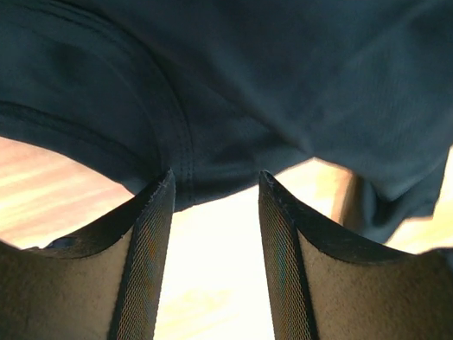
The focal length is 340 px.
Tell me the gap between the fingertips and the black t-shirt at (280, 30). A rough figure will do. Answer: 0.07 m
